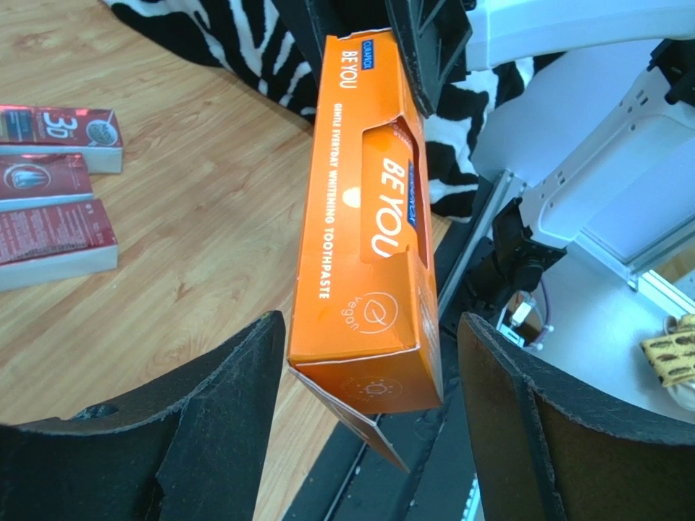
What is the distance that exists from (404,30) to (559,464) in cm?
17.7

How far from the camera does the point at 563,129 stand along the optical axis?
0.758m

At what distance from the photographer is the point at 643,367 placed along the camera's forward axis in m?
0.693

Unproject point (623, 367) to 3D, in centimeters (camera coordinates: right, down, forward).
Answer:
(41.4, 16.0, 67.7)

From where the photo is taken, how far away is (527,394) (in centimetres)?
8.4

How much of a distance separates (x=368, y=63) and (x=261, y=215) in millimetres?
401

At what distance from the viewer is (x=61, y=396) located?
1.280 ft

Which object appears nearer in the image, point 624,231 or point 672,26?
point 672,26

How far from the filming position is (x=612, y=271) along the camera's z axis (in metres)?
0.804

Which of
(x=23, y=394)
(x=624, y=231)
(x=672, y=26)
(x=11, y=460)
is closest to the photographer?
(x=11, y=460)

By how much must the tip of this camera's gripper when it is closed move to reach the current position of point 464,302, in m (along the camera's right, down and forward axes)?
(0.147, 0.036, 0.465)

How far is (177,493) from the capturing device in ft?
0.224

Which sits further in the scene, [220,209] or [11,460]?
[220,209]

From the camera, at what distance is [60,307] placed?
1.403 feet

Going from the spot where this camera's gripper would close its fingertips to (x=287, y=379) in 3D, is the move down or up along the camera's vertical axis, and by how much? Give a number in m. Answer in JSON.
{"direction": "down", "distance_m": 0.099}

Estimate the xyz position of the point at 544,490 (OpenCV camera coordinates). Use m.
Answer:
(0.033, 0.038, 0.075)

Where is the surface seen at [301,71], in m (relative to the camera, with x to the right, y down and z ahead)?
(-0.061, -0.255, 0.637)

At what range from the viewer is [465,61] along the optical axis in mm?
337

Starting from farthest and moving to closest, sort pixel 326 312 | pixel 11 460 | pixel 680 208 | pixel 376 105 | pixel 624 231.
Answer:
pixel 624 231, pixel 680 208, pixel 376 105, pixel 326 312, pixel 11 460

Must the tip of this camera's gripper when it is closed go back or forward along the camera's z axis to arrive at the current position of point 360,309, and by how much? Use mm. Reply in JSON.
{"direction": "back", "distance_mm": 38}

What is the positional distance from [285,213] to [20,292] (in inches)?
11.09

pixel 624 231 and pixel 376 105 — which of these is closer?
pixel 376 105

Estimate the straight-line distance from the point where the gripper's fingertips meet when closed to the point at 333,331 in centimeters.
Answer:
4.1

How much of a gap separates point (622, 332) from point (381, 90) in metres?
0.716

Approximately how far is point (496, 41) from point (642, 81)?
17.0 cm

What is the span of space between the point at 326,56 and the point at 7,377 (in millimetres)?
367

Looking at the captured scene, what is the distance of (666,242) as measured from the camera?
766 mm
